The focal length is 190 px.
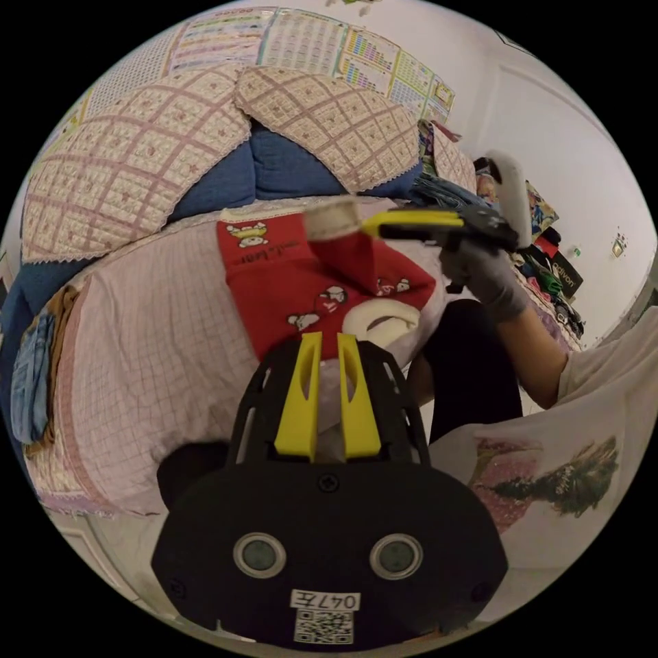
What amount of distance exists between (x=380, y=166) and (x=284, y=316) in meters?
0.98

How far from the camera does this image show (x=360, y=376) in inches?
3.53

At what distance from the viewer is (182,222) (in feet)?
1.62

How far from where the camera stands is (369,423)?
7.0cm

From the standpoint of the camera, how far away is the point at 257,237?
0.46 m

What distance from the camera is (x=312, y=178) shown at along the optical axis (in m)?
0.66

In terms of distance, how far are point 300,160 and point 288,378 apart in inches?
34.54

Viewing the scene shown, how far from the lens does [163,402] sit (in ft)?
0.67

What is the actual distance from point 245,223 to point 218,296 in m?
0.30

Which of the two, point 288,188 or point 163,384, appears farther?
point 288,188

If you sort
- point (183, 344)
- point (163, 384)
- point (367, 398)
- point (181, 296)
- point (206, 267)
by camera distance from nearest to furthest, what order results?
1. point (367, 398)
2. point (163, 384)
3. point (183, 344)
4. point (181, 296)
5. point (206, 267)

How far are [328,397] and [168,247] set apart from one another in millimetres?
583

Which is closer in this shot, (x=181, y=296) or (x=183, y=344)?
(x=183, y=344)

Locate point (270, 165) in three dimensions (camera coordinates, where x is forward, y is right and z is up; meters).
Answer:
(0.570, -0.243, 0.667)

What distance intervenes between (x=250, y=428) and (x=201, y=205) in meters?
0.79

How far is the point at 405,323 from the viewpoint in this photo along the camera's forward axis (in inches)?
15.22

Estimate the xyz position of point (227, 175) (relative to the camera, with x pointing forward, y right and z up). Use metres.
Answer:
(0.486, -0.369, 0.562)

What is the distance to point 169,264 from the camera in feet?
1.19

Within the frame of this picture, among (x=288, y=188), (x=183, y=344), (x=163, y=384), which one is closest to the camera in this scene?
(x=163, y=384)

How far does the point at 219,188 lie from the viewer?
496mm

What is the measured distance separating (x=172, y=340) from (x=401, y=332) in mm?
428

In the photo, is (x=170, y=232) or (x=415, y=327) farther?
(x=170, y=232)

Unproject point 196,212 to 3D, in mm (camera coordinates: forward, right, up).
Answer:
(515, -493, 441)
